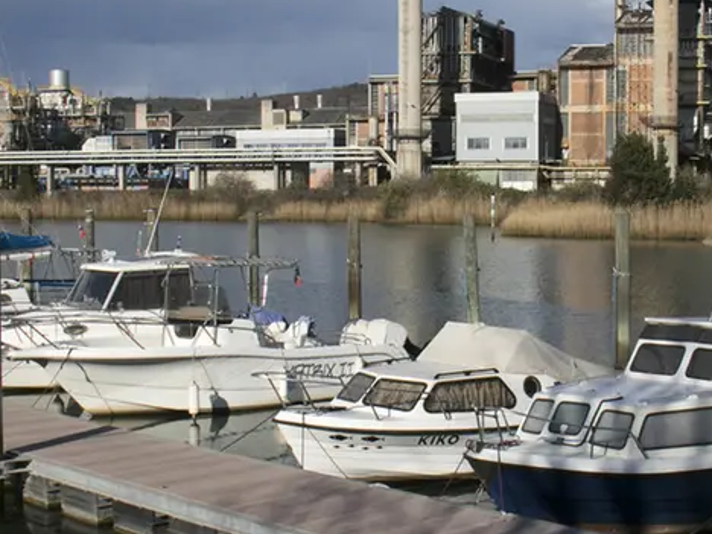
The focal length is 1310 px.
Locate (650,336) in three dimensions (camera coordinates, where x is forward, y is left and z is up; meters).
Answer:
(19.16, -4.35, -1.04)

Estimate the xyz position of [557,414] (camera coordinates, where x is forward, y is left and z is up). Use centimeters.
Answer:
(1771, -274, -201)

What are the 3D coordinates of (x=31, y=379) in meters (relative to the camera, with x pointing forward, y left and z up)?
(28.13, 6.81, -2.37)

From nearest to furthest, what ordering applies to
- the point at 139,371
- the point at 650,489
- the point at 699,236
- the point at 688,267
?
the point at 650,489 < the point at 139,371 < the point at 688,267 < the point at 699,236

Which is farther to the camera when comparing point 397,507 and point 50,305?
point 50,305

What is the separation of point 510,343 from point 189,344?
6756mm

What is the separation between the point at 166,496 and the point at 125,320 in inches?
419

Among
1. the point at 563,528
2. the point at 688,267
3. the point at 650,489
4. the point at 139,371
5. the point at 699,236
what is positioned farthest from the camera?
the point at 699,236

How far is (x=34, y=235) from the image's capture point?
37053 mm

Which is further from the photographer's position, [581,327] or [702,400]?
[581,327]

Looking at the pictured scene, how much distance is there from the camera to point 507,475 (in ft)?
55.2

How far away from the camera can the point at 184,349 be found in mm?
25363

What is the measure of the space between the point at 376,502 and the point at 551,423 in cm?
331

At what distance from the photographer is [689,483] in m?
16.6

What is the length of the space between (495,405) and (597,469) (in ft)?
15.1

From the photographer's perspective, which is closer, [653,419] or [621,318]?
[653,419]

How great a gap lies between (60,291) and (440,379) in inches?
651

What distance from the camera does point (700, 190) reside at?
7665cm

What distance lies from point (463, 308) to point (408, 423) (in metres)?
22.3

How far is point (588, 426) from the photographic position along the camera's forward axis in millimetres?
17080

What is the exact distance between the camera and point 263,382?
25910mm

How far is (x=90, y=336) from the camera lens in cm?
2607

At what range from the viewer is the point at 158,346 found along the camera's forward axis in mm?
25760
